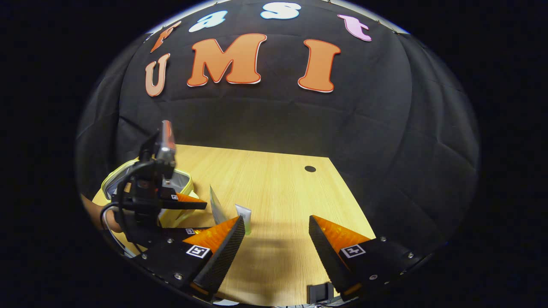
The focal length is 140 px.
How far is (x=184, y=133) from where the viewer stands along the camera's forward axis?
65.4 cm

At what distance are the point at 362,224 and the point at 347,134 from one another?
0.468 metres

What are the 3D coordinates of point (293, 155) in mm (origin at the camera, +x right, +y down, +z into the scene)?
(94, -16, 700)

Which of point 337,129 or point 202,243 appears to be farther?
point 337,129

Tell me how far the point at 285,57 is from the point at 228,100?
1.091ft

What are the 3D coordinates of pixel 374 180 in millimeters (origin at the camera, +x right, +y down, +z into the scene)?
(587, 151, 643)

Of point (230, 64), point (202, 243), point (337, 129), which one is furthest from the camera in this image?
point (337, 129)

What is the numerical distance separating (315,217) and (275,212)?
25.1cm

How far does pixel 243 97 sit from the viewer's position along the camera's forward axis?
0.528 metres

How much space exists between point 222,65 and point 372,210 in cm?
116.3

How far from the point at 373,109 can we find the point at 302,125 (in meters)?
0.375

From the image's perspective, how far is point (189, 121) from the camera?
60.7cm

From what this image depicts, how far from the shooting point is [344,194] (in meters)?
0.444

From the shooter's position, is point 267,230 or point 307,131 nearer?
point 267,230

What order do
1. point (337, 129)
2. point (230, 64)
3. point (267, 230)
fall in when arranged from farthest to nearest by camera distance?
point (337, 129), point (230, 64), point (267, 230)

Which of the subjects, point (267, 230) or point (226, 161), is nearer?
point (267, 230)

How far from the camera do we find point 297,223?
1.084 feet

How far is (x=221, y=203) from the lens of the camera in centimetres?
37.0

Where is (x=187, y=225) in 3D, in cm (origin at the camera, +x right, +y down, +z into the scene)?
(-24.1, 20.9, 27.0)

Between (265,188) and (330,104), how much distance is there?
0.470 metres

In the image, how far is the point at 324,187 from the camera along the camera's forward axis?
1.582 ft

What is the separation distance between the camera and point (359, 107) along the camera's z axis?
49.9cm

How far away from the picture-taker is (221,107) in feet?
1.844
